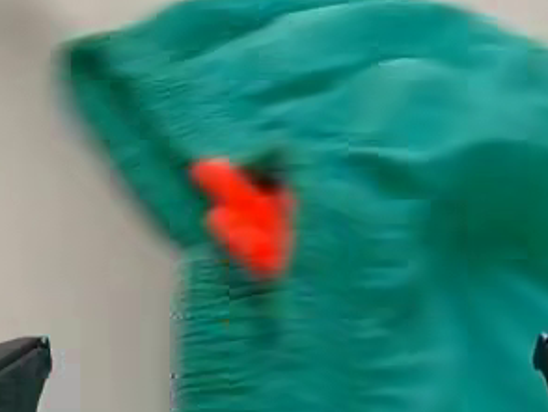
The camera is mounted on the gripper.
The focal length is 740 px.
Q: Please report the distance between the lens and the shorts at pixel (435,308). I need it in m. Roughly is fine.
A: 0.20 m.
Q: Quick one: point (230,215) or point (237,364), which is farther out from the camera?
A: Point (230,215).
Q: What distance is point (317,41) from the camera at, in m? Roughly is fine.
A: 0.27 m.
